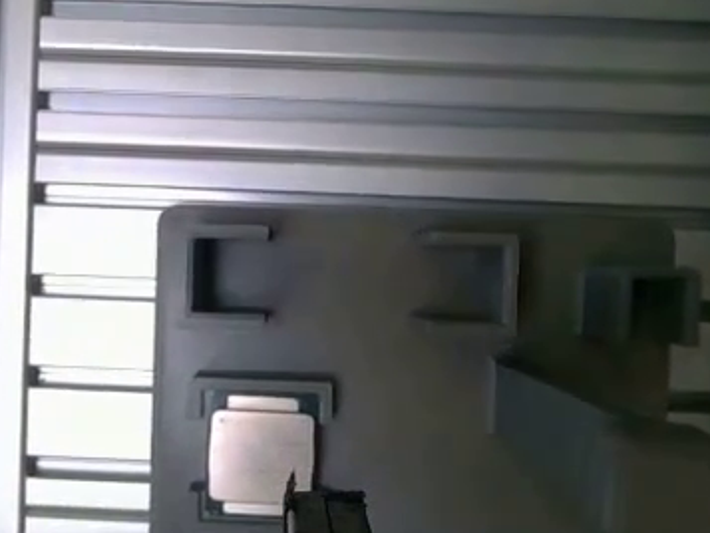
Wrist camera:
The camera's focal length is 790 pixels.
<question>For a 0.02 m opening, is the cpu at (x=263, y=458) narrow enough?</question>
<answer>nope</answer>
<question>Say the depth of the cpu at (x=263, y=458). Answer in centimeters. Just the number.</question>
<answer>31.8</answer>
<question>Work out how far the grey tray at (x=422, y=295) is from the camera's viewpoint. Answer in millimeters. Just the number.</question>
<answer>329</answer>
